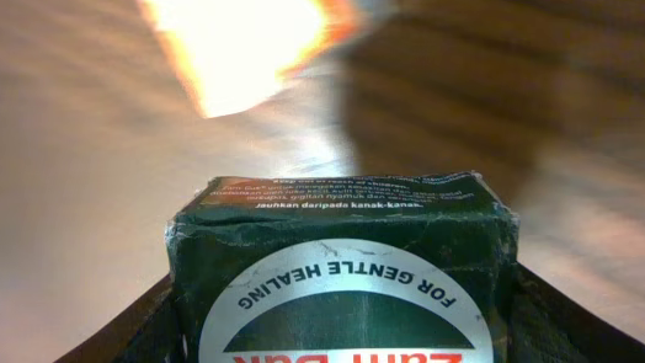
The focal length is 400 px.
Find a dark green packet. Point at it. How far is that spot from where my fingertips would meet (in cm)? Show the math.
Where the fingertips would meet: at (329, 286), depth ≈ 9.5 cm
Dark green packet: at (351, 270), depth ≈ 6.8 cm
Forward = object depth − fingertip depth = 6.8 − 9.5 = -2.7 cm
Right of the fingertips ≈ 0.4 cm
Down from the fingertips ≈ -1.3 cm
Distance = √(forward² + right² + down²) = √((-2.7)² + 0.4² + (-1.3)²) = 3.0 cm
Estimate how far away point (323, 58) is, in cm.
12.2
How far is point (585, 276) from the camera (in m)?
0.115
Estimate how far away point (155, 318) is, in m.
0.069
